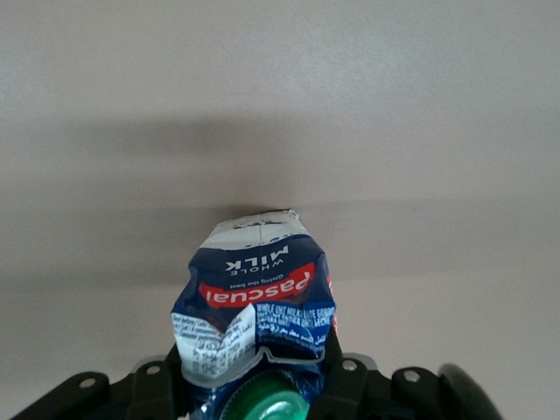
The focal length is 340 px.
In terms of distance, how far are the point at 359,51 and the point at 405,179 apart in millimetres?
118

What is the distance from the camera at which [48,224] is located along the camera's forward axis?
1.008ft

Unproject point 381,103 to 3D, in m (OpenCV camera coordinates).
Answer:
(0.084, -0.092, 0.287)

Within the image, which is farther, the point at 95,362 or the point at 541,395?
the point at 541,395

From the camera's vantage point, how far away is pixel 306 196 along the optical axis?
310 mm

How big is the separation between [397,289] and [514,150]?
0.169 meters

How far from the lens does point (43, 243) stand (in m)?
0.313

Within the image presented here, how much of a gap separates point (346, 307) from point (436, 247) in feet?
0.352

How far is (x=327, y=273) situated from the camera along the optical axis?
0.471 ft

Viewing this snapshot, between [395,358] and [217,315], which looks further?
[395,358]

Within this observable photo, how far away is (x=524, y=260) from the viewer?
1.116 feet

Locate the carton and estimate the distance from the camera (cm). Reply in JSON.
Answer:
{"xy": [255, 306], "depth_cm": 11.3}

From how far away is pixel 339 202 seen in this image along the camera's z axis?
12.33 inches

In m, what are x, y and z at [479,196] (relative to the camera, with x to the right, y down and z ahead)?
(0.186, -0.014, 0.317)

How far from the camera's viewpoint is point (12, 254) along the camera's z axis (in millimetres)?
315

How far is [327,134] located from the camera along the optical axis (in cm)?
29.4

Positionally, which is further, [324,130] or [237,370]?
[324,130]

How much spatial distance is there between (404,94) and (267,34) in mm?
124
